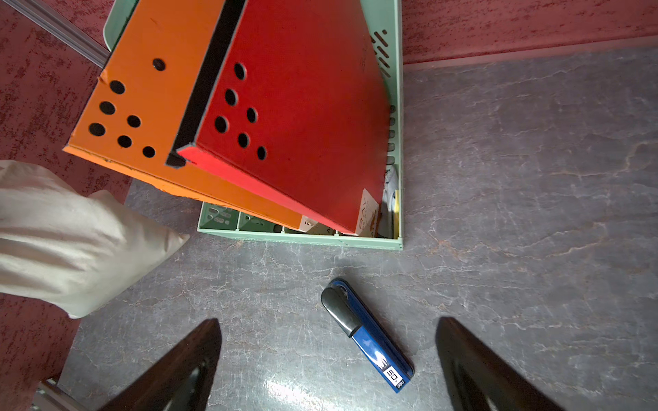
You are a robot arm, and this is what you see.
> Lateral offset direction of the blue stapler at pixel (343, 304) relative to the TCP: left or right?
right
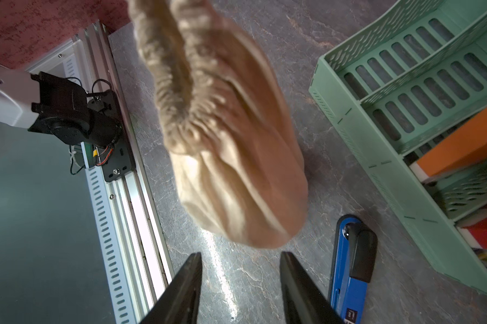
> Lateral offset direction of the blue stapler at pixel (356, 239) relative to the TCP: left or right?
right
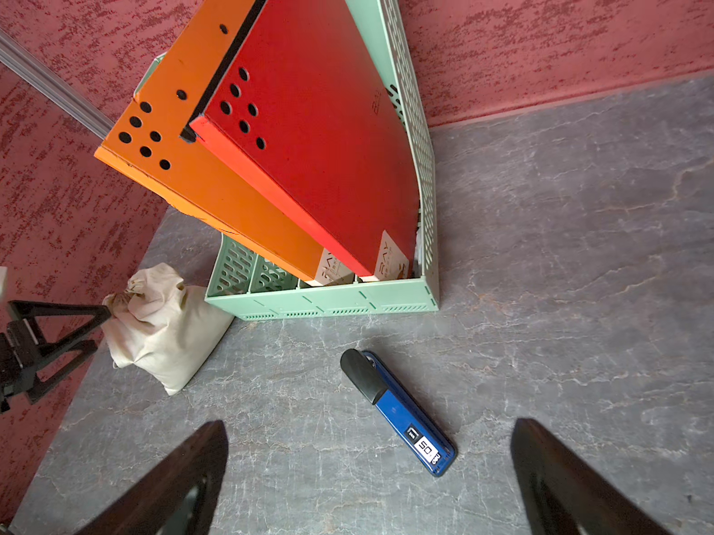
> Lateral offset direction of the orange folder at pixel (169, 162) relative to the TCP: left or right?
left
